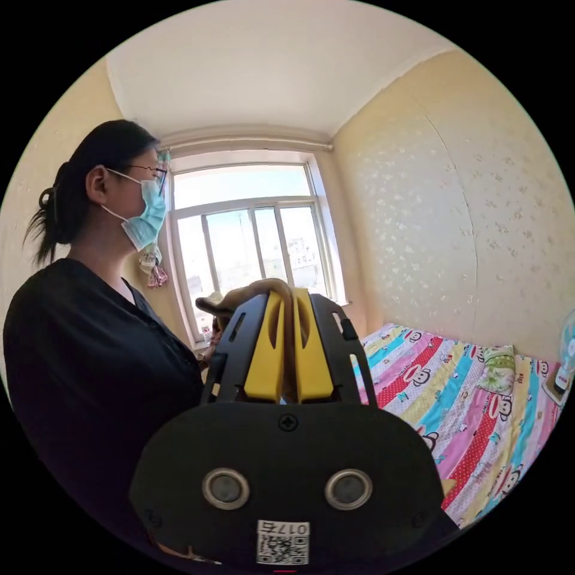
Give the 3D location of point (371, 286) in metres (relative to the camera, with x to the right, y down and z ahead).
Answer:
(0.966, -0.086, 1.777)

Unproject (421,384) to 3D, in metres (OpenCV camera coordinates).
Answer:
(0.846, 0.567, 0.760)

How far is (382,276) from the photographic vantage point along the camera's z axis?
159.5cm

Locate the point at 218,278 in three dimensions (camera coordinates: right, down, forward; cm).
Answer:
(-71.2, -16.5, 165.6)

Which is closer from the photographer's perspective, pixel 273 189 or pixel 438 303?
pixel 438 303

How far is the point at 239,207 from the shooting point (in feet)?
5.27

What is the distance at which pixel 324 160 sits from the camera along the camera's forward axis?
1.66 meters

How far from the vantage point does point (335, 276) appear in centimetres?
198.6

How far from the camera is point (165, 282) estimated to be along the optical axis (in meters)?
1.31

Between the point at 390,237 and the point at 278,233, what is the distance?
1.18 m

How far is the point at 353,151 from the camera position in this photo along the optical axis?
1.34 meters

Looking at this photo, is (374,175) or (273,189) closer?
(374,175)

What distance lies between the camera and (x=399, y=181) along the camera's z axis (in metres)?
1.05

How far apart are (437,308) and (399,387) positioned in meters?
0.77

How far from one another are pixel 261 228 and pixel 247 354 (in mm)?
1852

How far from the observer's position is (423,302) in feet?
3.94

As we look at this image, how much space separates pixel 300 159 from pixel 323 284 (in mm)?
1637

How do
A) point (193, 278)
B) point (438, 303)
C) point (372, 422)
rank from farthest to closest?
point (193, 278), point (438, 303), point (372, 422)

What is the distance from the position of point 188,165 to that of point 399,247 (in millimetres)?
2291

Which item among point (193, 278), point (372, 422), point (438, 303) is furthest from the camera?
point (193, 278)

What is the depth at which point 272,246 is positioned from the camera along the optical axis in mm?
1818

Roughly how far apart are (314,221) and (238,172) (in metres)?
1.08

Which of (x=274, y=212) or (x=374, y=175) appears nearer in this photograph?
(x=374, y=175)
